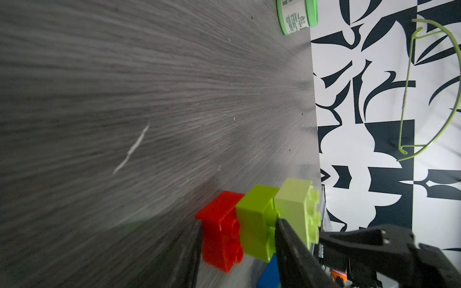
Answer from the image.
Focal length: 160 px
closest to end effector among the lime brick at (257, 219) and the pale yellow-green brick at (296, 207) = lime brick
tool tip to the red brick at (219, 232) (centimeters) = 1.4
